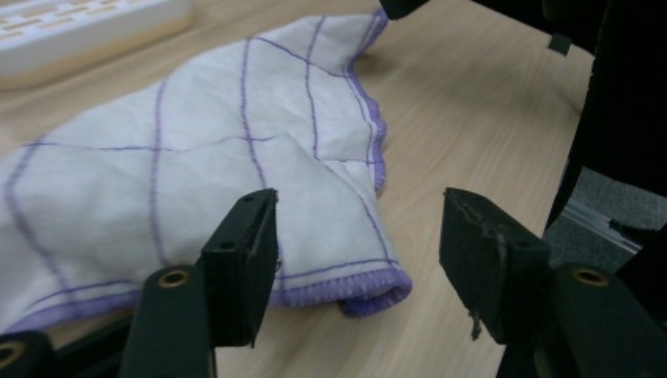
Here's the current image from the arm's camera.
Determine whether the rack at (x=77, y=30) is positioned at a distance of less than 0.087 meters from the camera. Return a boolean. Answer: False
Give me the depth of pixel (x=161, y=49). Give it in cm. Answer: About 24.8 centimeters.
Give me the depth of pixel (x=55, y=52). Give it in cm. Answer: About 20.4 centimeters.
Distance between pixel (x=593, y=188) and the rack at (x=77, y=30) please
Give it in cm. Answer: About 133.1 centimeters.
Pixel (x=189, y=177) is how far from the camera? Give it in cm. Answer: About 15.0 centimeters.
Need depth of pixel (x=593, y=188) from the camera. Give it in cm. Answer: About 108.9 centimeters.
